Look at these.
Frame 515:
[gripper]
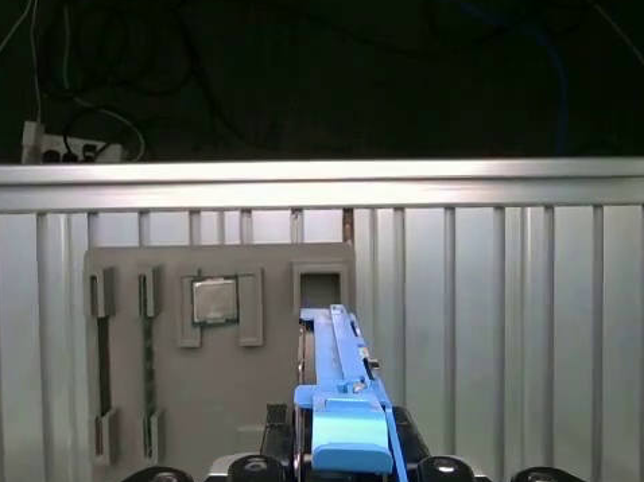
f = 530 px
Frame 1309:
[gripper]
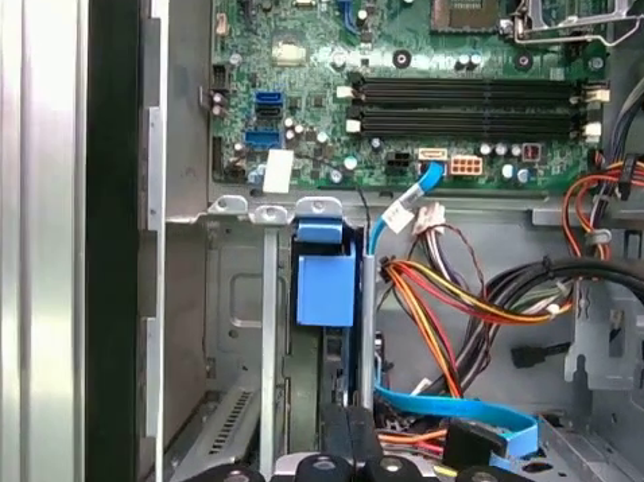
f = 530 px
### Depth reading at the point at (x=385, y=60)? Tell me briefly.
The depth is 330 millimeters.

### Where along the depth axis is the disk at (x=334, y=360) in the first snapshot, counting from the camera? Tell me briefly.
181 millimeters.

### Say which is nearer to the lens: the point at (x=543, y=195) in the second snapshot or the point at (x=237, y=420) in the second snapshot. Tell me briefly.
Closer: the point at (x=237, y=420) in the second snapshot

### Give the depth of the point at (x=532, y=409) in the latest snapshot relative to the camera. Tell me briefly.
Looks like 355 millimeters.

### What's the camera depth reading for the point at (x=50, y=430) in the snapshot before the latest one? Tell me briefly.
About 420 millimeters.

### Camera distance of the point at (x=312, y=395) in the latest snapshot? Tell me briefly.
It's about 206 millimeters away.

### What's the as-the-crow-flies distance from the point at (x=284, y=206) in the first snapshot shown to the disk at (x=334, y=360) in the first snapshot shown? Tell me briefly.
The distance is about 248 millimeters.

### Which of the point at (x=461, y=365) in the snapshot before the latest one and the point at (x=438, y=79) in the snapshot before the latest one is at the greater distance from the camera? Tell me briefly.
The farther one is the point at (x=438, y=79) in the snapshot before the latest one.

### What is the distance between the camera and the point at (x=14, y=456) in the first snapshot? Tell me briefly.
About 419 millimeters.

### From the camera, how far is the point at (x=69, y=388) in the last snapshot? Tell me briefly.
It's roughly 373 millimeters from the lens.

